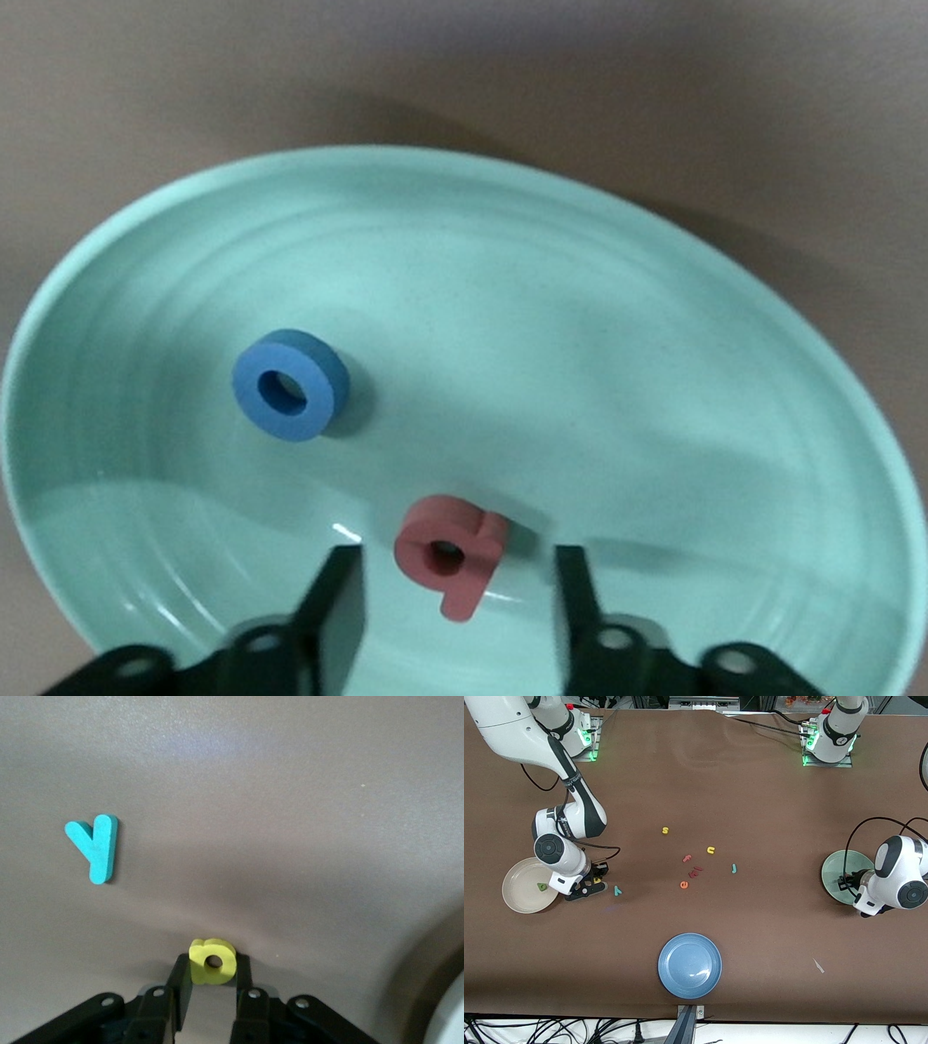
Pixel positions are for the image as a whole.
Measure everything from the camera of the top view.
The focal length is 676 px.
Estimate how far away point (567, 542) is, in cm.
16.0
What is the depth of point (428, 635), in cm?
18.4
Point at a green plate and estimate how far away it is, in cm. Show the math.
Pixel: (772, 425)
Opposite edges: (0, 441), (896, 441)
Apparent span = 896 - 0 = 896 px
Actual span ~ 17.5 cm
Distance = focal length * actual span / apparent span = 676 * 17.5 / 896 = 13.2 cm
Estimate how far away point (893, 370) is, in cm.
13.1
